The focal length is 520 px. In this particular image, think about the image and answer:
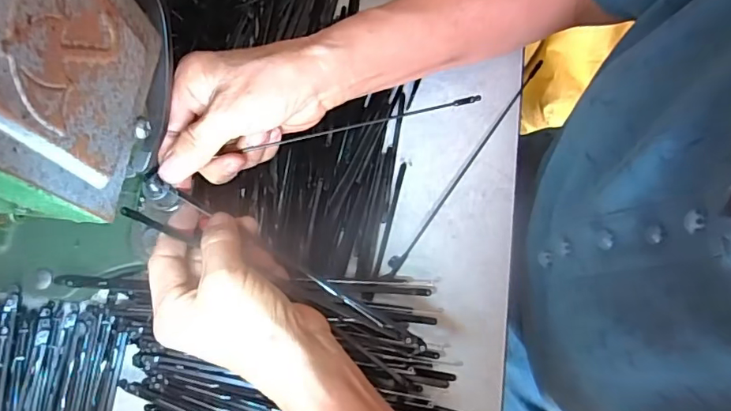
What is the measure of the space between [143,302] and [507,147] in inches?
10.82

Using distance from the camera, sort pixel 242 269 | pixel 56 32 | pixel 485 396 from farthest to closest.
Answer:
pixel 485 396
pixel 242 269
pixel 56 32

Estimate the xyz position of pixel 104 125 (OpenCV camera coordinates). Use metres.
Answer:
(-0.099, -0.030, 0.196)

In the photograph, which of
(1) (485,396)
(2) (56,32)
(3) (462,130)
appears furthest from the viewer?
(3) (462,130)

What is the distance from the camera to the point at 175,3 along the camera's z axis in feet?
1.210

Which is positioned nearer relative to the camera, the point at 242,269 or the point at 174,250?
the point at 242,269

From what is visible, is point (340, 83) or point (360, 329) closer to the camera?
point (340, 83)

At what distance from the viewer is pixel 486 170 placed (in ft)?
1.212

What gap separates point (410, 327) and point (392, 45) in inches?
7.10

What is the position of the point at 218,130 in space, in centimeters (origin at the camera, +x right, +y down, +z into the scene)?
(-8.3, -4.2, 28.9)

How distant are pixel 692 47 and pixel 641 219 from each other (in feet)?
0.283

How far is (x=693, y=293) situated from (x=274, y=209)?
25.0 cm

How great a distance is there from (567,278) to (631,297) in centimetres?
4.6

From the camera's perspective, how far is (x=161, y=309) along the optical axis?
26.7cm

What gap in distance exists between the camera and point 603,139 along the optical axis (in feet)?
0.950

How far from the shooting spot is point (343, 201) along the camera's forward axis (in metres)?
0.358

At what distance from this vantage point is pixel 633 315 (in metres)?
0.250

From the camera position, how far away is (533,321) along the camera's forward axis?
0.370 meters

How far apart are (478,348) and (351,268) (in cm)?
9.9

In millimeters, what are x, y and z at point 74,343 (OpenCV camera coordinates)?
(-194, 92, 343)

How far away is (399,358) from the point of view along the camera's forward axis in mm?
333

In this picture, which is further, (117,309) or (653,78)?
(117,309)

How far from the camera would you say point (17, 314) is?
33.7 centimetres
